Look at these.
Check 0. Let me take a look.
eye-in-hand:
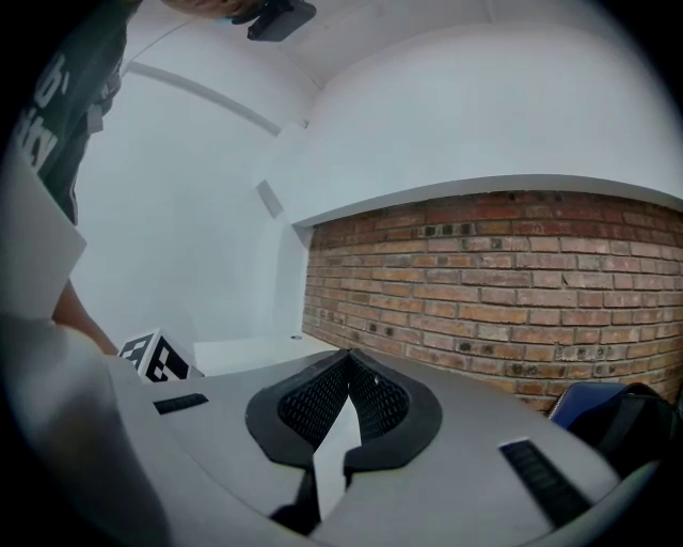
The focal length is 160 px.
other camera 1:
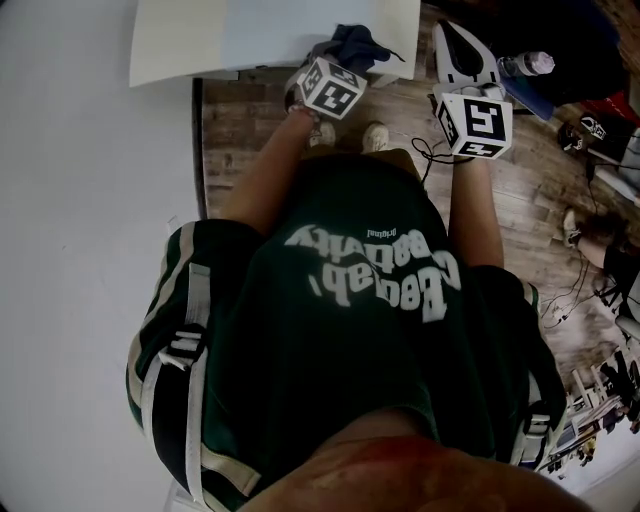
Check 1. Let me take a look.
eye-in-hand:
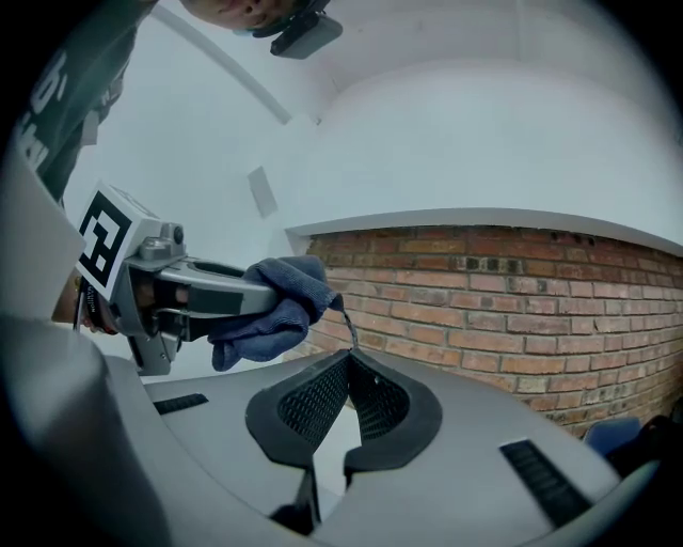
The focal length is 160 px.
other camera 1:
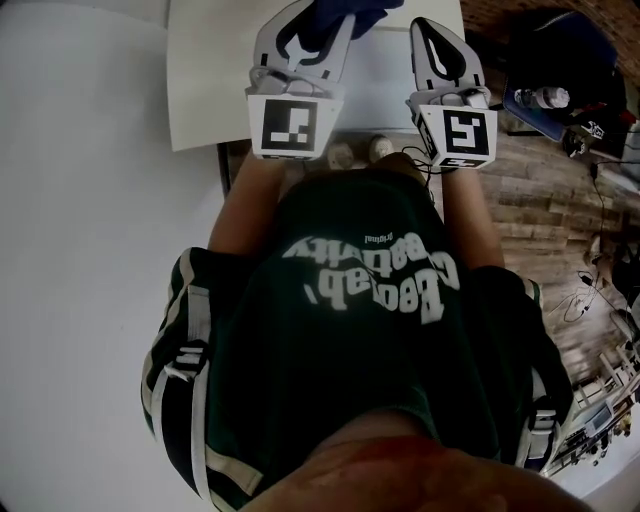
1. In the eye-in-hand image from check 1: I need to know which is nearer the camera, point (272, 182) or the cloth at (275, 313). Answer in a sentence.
Of point (272, 182) and the cloth at (275, 313), nearest the camera position is the cloth at (275, 313).
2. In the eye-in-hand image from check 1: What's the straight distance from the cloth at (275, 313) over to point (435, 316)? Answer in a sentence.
The segment joining the cloth at (275, 313) and point (435, 316) has a length of 19.3 inches.
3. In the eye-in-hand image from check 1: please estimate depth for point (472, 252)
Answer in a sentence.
The distance from the camera to point (472, 252) is 17.6 inches.
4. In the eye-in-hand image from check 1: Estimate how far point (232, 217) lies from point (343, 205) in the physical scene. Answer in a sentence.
Point (343, 205) and point (232, 217) are 20.9 inches apart.
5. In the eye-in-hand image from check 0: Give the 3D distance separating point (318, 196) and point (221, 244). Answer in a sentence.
A string stretched from point (318, 196) to point (221, 244) would measure 24.2 inches.
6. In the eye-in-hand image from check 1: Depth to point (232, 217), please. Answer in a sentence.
Point (232, 217) lies at roughly 25.6 inches from the camera.
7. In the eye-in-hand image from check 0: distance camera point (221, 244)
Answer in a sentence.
Point (221, 244) has a depth from the camera of 30.8 inches.
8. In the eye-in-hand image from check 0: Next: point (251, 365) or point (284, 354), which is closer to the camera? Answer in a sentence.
Between point (251, 365) and point (284, 354), the lens is nearest to point (251, 365).
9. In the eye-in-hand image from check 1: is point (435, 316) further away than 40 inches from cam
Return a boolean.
false
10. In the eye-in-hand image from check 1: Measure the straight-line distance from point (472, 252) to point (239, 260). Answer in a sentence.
In the real scene, point (472, 252) and point (239, 260) are separated by 37.5 inches, point to point.
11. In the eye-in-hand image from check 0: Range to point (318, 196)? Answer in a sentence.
The camera sees point (318, 196) at a depth of 32.0 inches.
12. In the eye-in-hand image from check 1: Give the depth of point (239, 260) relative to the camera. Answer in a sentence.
The photo places point (239, 260) at a depth of 27.3 inches.
